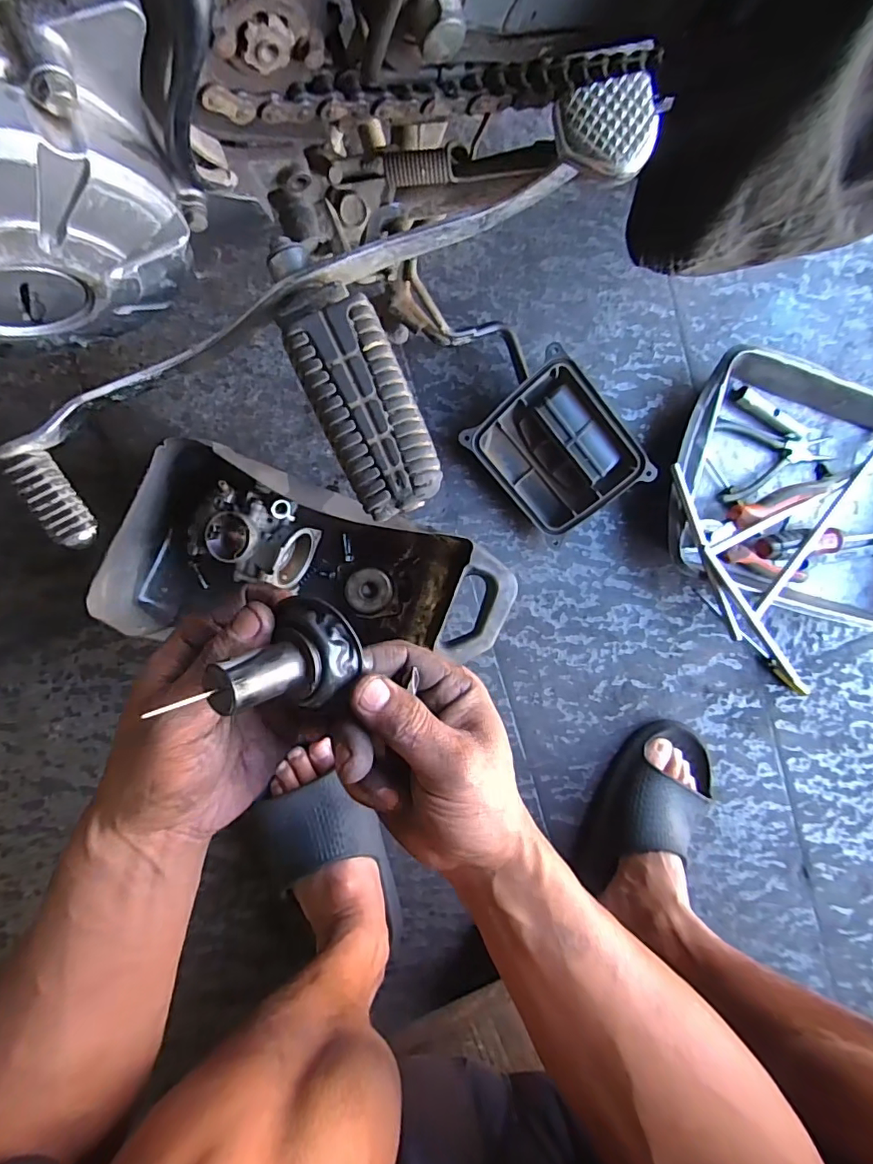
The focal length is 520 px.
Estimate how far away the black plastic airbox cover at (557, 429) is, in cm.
53.3
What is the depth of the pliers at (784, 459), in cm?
58.5
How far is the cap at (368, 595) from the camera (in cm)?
52.4
